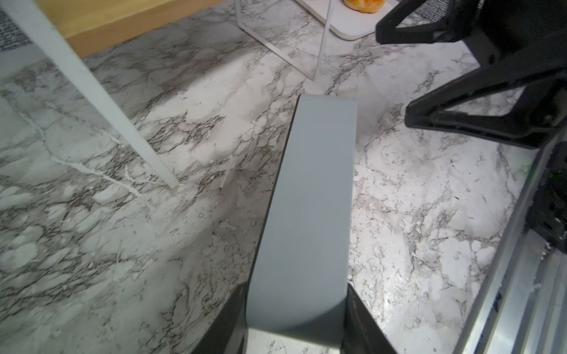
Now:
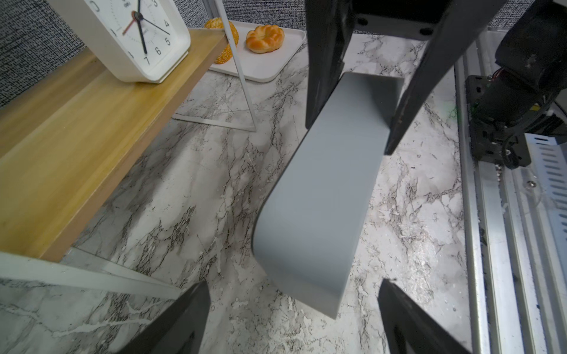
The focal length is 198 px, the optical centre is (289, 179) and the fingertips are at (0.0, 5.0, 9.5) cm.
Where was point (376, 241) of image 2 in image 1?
[385, 245]
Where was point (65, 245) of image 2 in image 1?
[96, 49]
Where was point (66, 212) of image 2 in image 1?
[109, 12]
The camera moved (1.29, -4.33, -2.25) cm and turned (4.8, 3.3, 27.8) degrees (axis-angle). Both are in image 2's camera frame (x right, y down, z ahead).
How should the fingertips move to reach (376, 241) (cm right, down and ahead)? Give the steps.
Same point in image 1: (385, 245)
Lens distortion: small
Without the rotation = (385, 245) rotated by (-4.8, -3.3, -27.8) degrees = (397, 211)
Disparity in y = 211 − 241 = -30 px
Pixels from centre = 211 − 179 = 32 px
Depth = (focal length × move down − pixels from centre × move ahead) / disparity = (198 × (-4.33) − 32 × (-2.25)) / (-30) = (-857.34 − (-72)) / (-30) = -785.34 / (-30) = 26.2 cm
Right of the camera ≈ 11.4 cm
Down from the camera ≈ 7.7 cm
Offset = (right, down, depth) − fingertips = (11.4, 7.7, 26.2) − (0.0, 5.0, 9.5) = (11.4, 2.7, 16.7) cm
Between the fingers? no
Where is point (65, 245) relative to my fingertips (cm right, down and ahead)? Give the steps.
Same point in image 1: (96, 49)
Lens distortion: small, but non-square pixels can throw off triangulation
Depth by eye ≈ 13.6 cm
Right of the camera ≈ -15.5 cm
Down from the camera ≈ 4.2 cm
Offset = (right, down, depth) − fingertips = (-15.5, 4.2, 13.6) − (0.0, 5.0, 9.5) = (-15.5, -0.8, 4.1) cm
Between the fingers? no
